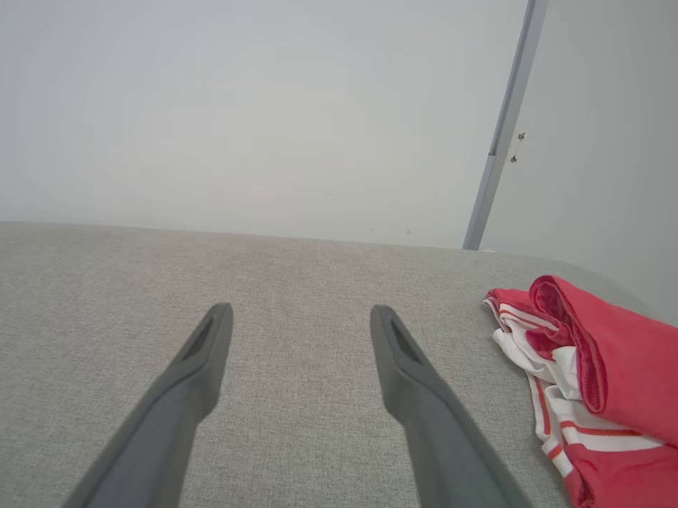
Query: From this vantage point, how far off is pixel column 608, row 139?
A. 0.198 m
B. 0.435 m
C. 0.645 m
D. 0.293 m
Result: C
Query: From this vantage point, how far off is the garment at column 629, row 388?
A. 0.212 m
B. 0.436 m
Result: A
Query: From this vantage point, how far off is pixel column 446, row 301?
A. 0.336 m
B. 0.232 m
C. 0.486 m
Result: A
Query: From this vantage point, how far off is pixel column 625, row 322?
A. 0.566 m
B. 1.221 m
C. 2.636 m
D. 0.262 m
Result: D
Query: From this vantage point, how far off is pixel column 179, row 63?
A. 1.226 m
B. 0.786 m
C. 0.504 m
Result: C
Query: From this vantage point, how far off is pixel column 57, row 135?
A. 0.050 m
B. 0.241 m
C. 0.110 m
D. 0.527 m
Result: D
